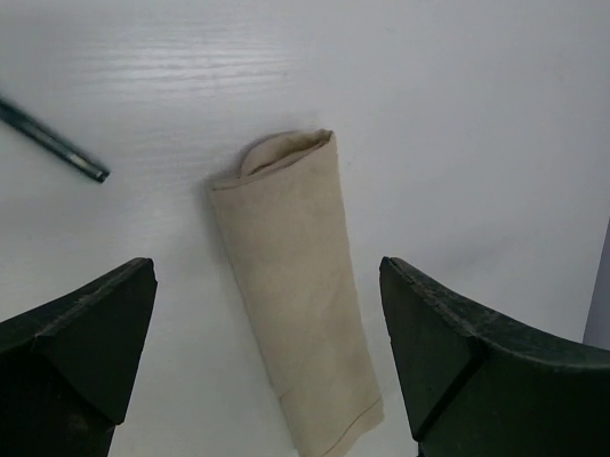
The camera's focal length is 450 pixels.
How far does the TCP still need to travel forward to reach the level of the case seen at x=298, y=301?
65 mm
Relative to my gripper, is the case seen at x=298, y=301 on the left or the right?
Right
